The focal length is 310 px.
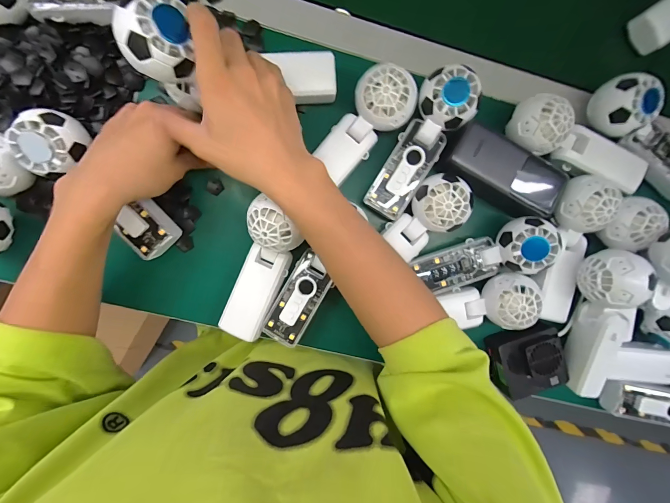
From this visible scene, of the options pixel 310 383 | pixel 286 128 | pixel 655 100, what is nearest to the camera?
pixel 286 128

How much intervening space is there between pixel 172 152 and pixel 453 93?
283 millimetres

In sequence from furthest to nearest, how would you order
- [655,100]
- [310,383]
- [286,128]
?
[655,100], [310,383], [286,128]

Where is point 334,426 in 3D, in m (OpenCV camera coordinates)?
(-0.001, 0.137, 0.246)

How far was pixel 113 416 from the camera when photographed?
0.878 feet

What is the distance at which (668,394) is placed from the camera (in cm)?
41.5

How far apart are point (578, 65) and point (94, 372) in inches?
29.11

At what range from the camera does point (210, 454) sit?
0.204m

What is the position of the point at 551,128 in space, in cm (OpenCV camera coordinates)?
(22.8, -12.9, 33.0)

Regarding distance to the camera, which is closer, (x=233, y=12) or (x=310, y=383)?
(x=310, y=383)

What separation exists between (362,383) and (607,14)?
584 mm

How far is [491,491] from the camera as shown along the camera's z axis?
0.203 m

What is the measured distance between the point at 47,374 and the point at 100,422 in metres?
0.071

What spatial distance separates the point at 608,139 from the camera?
15.49 inches

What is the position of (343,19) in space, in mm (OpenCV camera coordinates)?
(11, -297, 401)

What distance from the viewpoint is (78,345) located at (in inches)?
11.69

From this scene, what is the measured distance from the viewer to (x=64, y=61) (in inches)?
12.53

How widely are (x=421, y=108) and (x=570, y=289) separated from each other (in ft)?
0.893

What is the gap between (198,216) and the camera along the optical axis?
1.195ft

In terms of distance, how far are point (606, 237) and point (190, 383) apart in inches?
18.88

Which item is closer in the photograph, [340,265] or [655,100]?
[340,265]

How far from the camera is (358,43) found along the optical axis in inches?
16.40

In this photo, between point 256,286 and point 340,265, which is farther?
point 256,286
